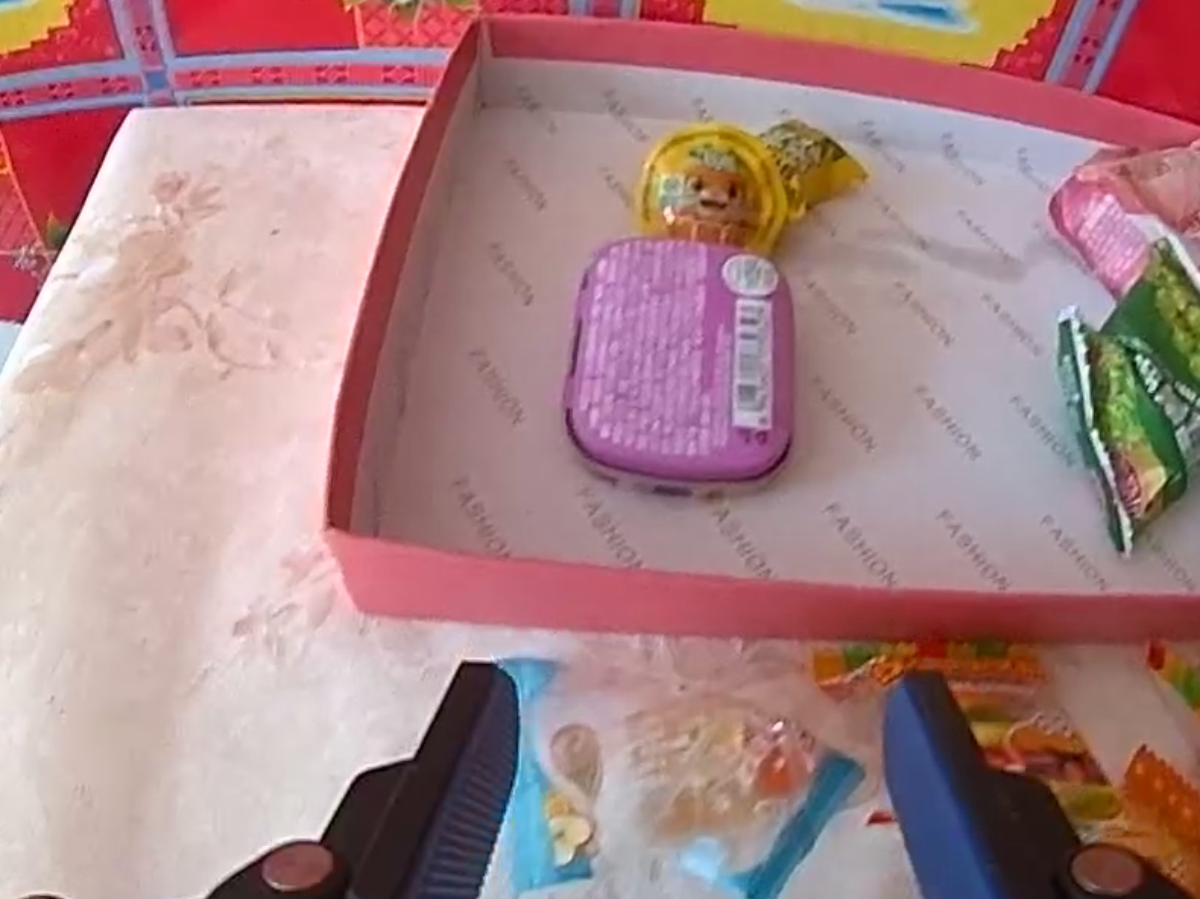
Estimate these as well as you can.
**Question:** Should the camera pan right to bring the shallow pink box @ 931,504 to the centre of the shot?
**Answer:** yes

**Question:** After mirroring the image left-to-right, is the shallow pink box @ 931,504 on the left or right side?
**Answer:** left

